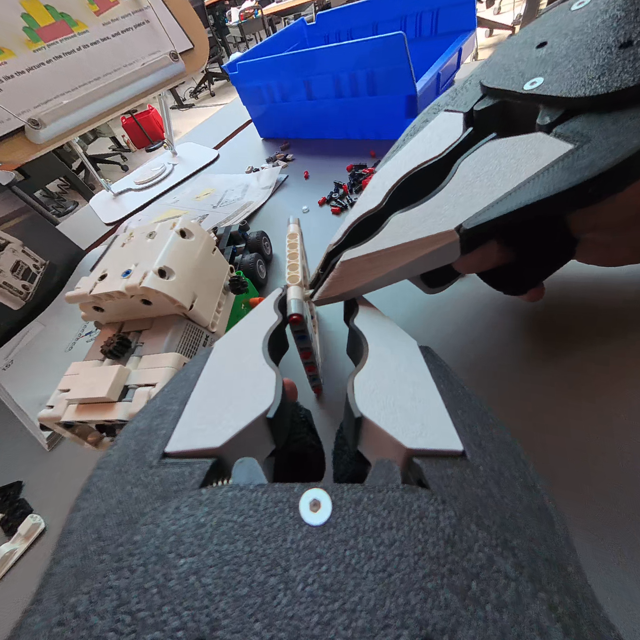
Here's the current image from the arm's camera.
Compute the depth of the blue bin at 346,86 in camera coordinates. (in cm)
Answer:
32.6 centimeters
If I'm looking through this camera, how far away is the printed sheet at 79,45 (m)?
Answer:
0.322 meters
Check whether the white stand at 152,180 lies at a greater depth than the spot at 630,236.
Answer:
yes
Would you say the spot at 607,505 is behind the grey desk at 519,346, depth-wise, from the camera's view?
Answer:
no
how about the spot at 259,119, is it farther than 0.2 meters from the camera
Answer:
yes
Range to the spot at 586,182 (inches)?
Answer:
3.1 inches
